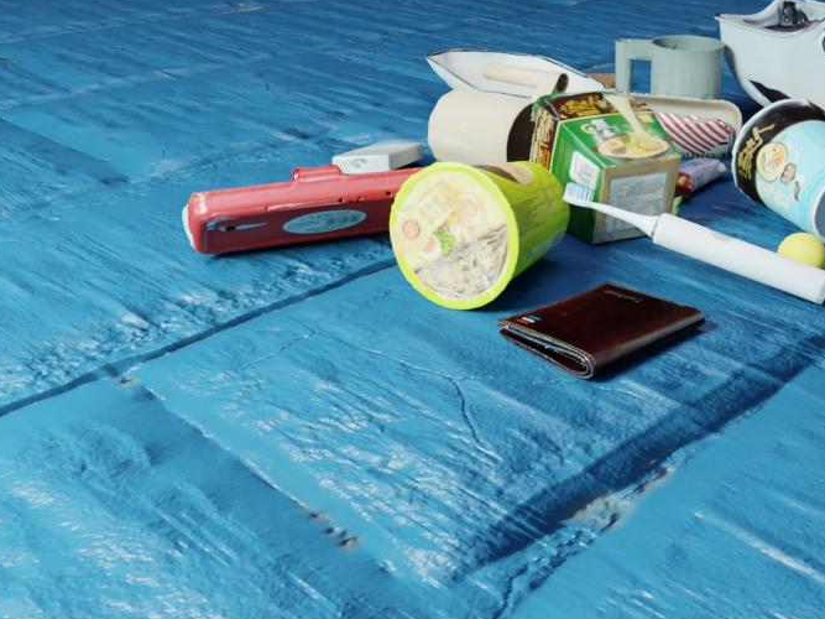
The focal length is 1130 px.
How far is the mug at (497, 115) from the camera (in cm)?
114.1
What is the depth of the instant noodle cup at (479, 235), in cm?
89.6
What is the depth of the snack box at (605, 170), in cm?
100.9
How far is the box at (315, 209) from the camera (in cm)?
96.6
